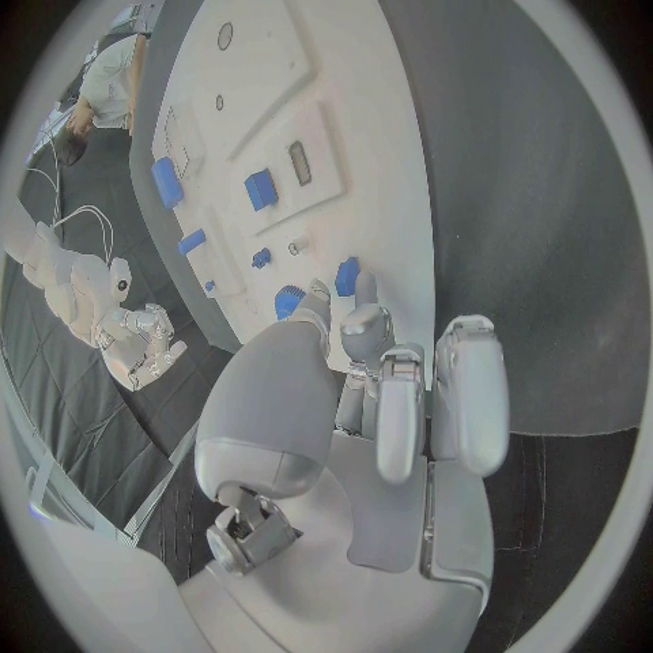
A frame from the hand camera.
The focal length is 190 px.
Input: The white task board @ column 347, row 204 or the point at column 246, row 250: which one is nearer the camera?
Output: the white task board @ column 347, row 204
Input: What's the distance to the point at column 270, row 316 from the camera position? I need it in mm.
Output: 252 mm
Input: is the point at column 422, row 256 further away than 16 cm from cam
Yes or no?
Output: no
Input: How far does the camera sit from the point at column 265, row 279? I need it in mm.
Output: 210 mm
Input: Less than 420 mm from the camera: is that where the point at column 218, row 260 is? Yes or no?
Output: yes
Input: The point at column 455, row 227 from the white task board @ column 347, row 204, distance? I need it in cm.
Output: 7.3 cm
